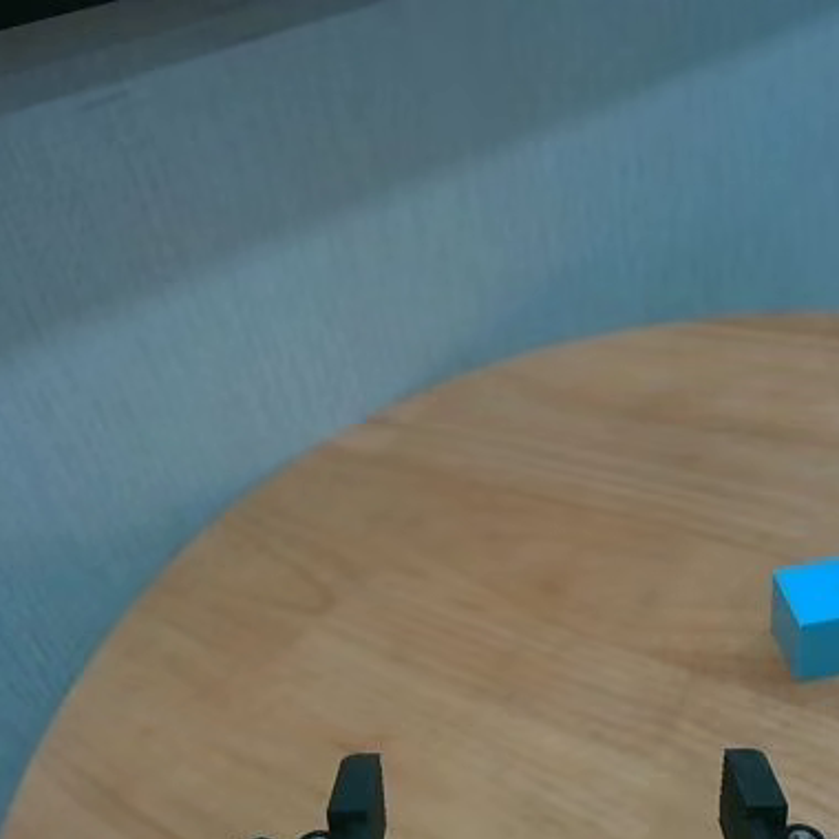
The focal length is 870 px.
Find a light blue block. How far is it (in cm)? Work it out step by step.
Position in the image: (829, 608)
Endpoints: (817, 561), (837, 674)
Span in pixels = √((837 − 817)² + (674 − 561)²) = 115 px
Actual span ≈ 4.2 cm
Depth = focal length × actual span / span in pixels = 870 × 4.2 / 115 = 31.8 cm
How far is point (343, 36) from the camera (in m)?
0.436
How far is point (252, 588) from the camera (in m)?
0.423
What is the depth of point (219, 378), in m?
0.464
